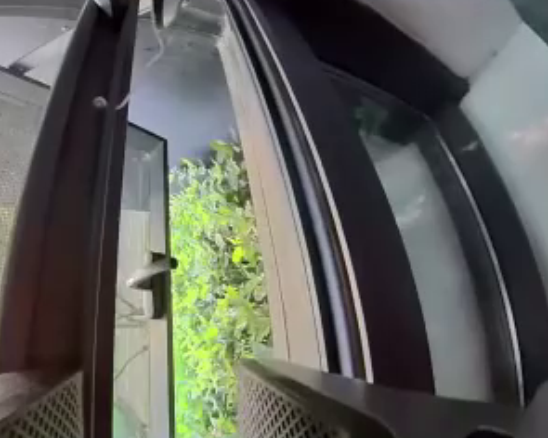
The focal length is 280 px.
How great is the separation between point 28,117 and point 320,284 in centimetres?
54.2

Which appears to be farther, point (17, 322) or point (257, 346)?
point (257, 346)

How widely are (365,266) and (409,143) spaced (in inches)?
29.66

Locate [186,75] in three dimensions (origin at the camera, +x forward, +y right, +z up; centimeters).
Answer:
(55.8, -17.2, 31.8)

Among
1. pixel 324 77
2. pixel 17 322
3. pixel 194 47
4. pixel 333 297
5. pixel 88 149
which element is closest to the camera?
pixel 17 322

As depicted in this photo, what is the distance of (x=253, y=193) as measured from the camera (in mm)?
329

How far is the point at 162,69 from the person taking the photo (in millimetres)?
525

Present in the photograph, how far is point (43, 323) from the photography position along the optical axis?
2.87 inches

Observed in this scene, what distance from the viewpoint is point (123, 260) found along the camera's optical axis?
1.448ft

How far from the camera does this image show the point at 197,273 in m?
0.60

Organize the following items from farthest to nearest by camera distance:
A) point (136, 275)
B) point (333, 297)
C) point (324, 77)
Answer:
point (136, 275) > point (324, 77) > point (333, 297)

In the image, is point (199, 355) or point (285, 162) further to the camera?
point (199, 355)

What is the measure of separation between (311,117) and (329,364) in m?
0.17

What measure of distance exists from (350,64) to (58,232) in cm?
63.0

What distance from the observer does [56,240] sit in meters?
0.08

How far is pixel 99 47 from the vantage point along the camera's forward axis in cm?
12.8

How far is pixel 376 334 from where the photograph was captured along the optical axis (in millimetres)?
162

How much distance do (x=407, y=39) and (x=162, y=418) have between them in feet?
2.73

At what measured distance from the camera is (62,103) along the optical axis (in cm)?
10.3

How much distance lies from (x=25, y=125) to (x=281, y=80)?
450mm

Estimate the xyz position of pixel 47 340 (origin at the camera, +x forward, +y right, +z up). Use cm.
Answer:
(7.2, -7.6, -4.5)

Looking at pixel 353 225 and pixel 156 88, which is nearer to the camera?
pixel 353 225

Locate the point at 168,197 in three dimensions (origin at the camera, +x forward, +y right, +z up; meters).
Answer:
(0.520, -0.202, 0.043)
